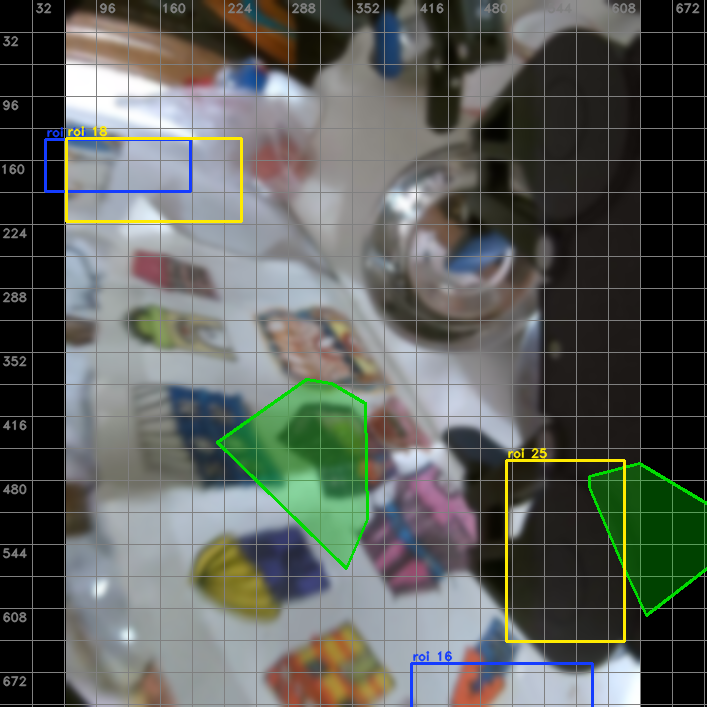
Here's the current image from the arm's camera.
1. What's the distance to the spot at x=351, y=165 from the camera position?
338 mm
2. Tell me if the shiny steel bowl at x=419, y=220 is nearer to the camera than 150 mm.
nope
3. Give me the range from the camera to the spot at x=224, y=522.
106 mm
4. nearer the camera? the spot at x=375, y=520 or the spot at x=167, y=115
the spot at x=375, y=520
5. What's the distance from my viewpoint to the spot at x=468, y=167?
227 mm
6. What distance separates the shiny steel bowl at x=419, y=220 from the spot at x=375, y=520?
225 mm
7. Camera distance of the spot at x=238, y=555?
99 mm
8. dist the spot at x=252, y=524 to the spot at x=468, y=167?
275 mm
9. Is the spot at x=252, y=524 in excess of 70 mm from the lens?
yep
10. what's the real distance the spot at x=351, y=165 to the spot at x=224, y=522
364 mm
